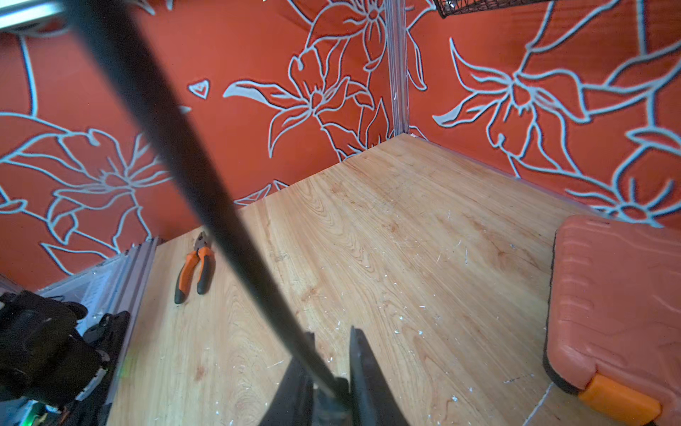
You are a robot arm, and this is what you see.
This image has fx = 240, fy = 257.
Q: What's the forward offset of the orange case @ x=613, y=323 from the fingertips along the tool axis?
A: 84 millimeters more.
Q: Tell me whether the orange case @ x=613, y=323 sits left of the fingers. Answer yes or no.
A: no
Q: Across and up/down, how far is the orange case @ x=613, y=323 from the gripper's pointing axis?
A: You'd move 244 millimeters right and 90 millimeters down.
